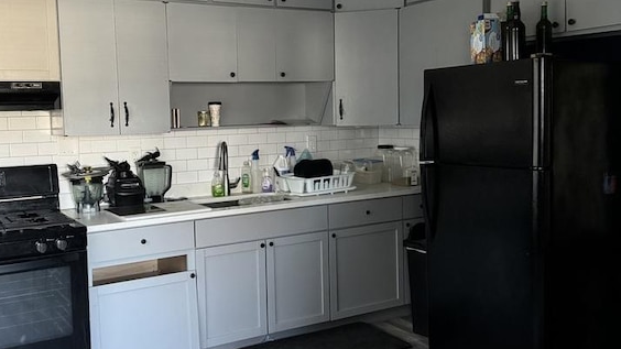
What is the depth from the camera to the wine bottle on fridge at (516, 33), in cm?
348.0
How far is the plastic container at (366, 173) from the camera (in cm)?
484.0
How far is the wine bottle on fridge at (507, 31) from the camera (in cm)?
352.1
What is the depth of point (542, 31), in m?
3.502
